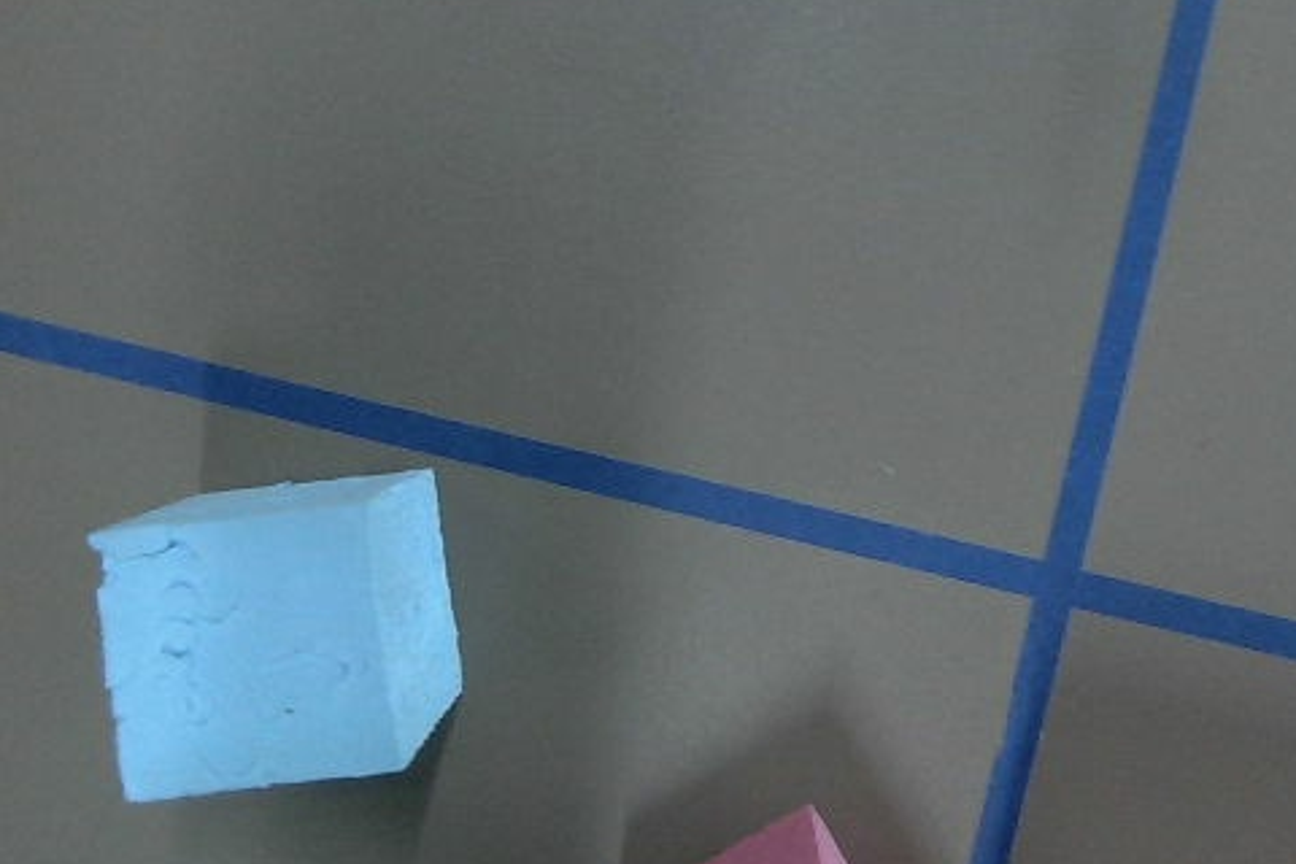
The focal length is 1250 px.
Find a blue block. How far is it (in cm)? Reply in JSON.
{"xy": [279, 627], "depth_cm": 26.8}
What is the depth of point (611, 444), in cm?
32.4
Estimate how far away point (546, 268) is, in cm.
32.2
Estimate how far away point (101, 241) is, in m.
0.322
